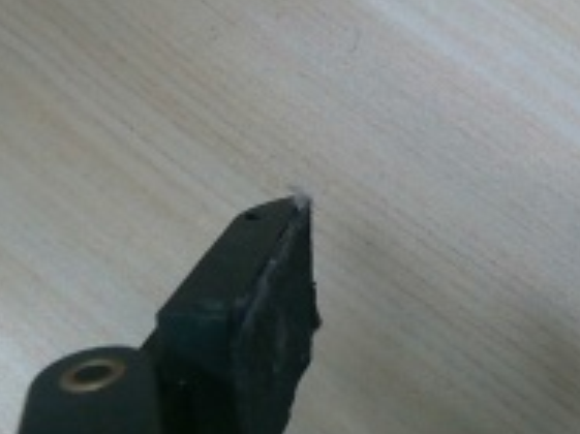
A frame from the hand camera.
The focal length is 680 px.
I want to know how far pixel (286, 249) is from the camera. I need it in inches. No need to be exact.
~3 in
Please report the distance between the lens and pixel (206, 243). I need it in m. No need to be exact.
~0.13 m
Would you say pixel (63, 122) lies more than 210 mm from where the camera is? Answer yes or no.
No
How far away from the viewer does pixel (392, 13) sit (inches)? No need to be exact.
~6 in
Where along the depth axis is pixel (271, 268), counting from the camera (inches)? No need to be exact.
~3 in
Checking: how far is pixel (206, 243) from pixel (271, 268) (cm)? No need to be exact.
~5 cm
